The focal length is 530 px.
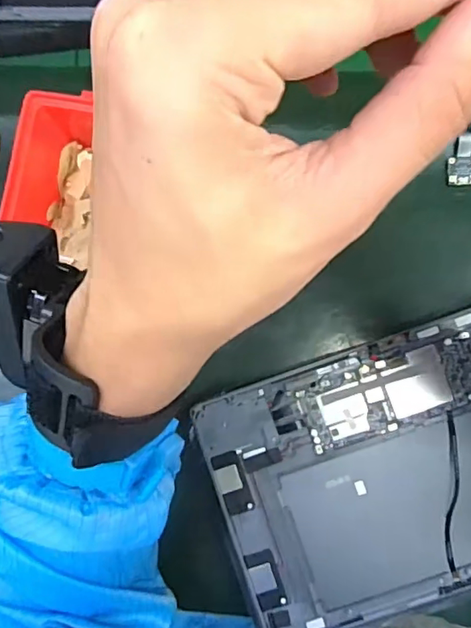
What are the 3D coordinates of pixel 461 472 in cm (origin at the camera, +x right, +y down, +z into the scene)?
(14.5, 10.2, 32.6)

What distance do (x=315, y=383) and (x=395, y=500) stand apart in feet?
0.30

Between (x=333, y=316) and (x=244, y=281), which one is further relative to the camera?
(x=333, y=316)

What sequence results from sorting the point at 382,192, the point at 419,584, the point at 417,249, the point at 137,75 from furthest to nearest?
the point at 417,249 → the point at 419,584 → the point at 382,192 → the point at 137,75

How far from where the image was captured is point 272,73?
11.2cm

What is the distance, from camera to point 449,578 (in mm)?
320

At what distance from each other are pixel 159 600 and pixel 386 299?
25.2 cm

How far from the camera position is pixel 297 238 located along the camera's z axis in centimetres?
13.9

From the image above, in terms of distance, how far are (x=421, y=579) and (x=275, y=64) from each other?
0.33m

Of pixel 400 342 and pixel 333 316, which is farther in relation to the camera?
pixel 333 316

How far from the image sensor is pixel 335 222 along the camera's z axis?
139 mm

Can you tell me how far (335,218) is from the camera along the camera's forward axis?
13.9 cm

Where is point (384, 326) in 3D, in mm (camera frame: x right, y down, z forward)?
(110, 10, 384)

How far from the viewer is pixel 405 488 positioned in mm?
332

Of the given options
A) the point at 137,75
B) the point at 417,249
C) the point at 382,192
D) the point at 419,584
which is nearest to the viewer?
the point at 137,75

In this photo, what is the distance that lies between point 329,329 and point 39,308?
0.24 m

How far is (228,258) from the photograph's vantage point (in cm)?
13.6

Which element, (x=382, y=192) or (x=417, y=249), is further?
(x=417, y=249)

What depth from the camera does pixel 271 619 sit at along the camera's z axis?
1.058ft

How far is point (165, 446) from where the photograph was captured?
20.9 centimetres

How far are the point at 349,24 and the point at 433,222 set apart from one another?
0.30 metres

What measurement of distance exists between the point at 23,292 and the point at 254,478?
0.20 meters

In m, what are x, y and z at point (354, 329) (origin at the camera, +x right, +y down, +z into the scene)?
(0.088, 0.012, 0.385)
